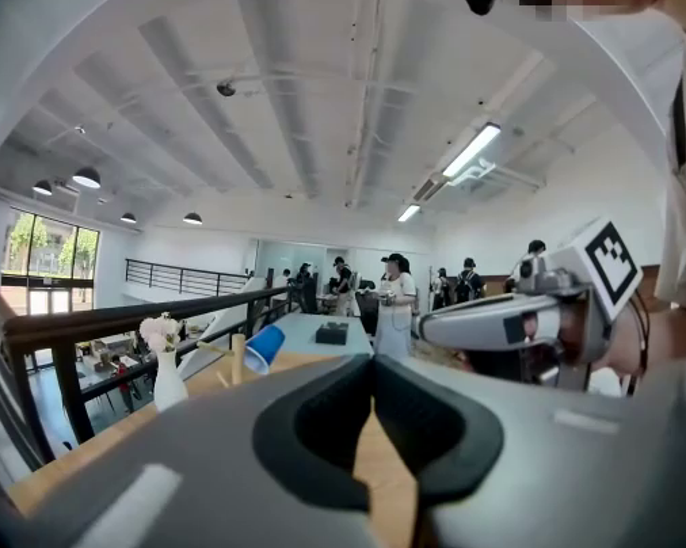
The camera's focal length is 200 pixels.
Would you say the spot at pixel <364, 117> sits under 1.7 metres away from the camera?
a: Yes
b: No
b
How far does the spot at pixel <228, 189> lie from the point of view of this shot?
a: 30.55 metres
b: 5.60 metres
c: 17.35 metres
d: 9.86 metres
b
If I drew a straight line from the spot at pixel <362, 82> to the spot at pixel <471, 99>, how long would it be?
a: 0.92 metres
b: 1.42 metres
b
